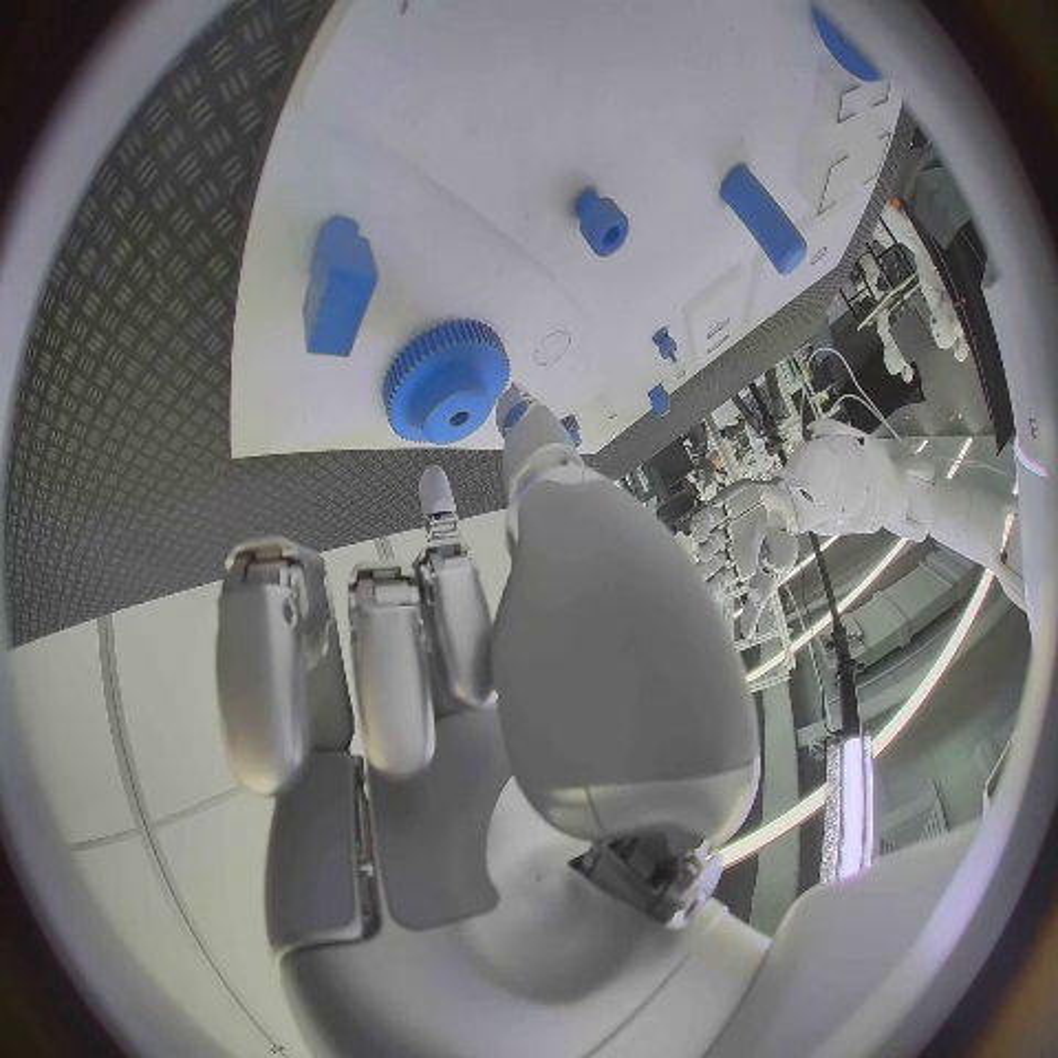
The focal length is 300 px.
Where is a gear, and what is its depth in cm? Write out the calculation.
Location: (448, 378)
Opposite edges: (395, 433), (495, 333)
Apparent span = √((495 − 395)² + (433 − 333)²) = 141 px
Real span ≈ 5.8 cm
Depth = focal length × real span / apparent span = 300 × 5.8 / 141 = 12.3 cm
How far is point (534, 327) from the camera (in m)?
0.135
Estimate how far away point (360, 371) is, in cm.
10.5
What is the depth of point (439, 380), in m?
0.114
